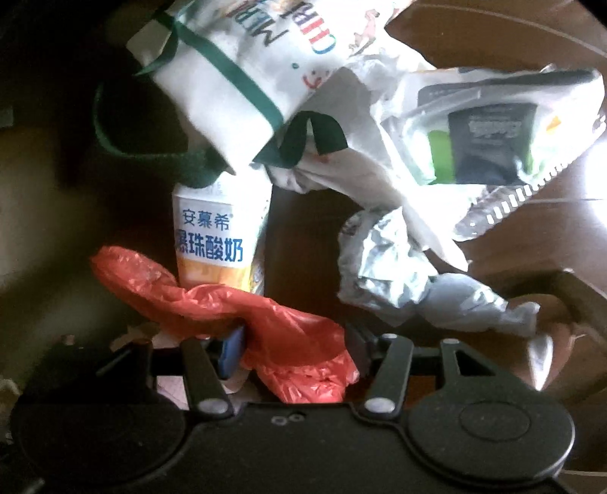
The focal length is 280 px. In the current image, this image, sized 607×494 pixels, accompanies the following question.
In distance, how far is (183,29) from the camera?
0.280 feet

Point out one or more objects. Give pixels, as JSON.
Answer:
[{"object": "yogurt carton", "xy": [218, 236]}]

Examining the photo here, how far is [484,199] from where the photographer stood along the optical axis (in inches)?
5.72

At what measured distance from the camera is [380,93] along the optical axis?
13.0 cm

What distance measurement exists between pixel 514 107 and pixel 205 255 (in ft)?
0.553

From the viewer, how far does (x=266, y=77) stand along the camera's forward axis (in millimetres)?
94

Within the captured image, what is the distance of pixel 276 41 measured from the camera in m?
0.087

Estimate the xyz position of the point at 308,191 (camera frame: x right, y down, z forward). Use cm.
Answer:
(0.4, -4.0, 16.6)

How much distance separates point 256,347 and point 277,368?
0.066ft

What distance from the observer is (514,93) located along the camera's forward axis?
0.083 metres

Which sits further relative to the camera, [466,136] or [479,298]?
[479,298]

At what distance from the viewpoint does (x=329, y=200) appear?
0.177 metres

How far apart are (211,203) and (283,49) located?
0.078 metres

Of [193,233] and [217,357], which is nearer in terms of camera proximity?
[217,357]

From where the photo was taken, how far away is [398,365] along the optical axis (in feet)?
0.238

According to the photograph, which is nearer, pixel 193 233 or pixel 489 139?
pixel 489 139

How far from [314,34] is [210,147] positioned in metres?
0.065

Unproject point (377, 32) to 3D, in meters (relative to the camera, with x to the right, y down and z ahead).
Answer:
(0.039, -0.115, 0.105)
